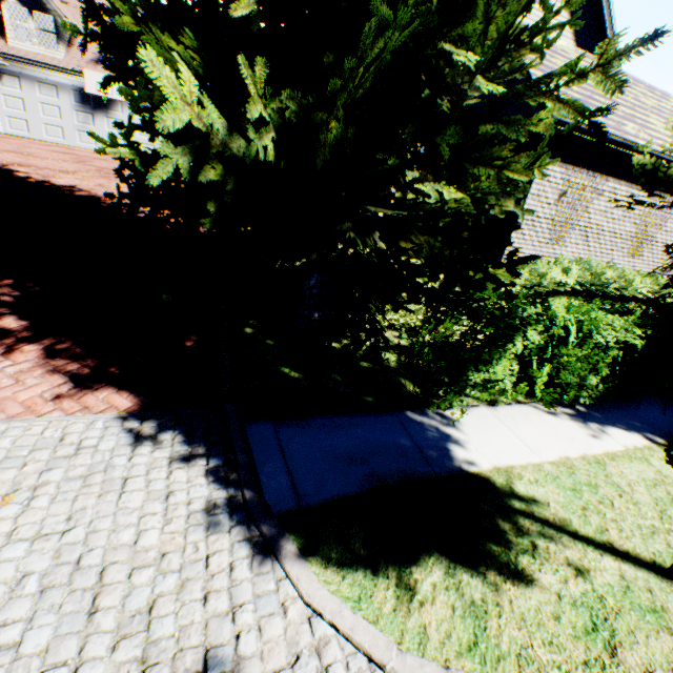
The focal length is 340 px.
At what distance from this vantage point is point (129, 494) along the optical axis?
9.96ft

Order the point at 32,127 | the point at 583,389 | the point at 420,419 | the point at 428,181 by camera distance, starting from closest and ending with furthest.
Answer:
the point at 428,181 < the point at 420,419 < the point at 583,389 < the point at 32,127

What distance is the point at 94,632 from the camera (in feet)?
7.13

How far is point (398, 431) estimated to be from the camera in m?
4.44

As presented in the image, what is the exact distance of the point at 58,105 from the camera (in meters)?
17.5

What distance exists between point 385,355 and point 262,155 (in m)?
4.11

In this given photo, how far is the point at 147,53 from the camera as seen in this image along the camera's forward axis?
6.96 ft

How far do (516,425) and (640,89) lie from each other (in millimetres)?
12132

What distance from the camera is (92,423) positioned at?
3727 millimetres

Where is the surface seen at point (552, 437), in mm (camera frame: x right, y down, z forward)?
(3201, 1503, 4984)

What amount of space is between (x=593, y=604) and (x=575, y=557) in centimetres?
41

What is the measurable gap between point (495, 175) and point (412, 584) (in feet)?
13.3

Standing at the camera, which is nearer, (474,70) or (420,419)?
(474,70)

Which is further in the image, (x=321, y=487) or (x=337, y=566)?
(x=321, y=487)

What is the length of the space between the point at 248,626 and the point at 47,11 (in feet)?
84.6

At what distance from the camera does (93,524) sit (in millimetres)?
2748

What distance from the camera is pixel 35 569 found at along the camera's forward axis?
2396 mm

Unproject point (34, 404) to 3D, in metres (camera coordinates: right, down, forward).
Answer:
(-3.40, 0.76, 3.78)

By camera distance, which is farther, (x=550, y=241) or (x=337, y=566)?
(x=550, y=241)

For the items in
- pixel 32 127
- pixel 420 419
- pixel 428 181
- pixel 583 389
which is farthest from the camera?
pixel 32 127

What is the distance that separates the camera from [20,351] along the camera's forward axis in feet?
14.4

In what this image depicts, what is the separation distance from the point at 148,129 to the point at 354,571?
19.3 feet

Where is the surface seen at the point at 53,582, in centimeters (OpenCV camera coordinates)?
(-199, 172, 236)
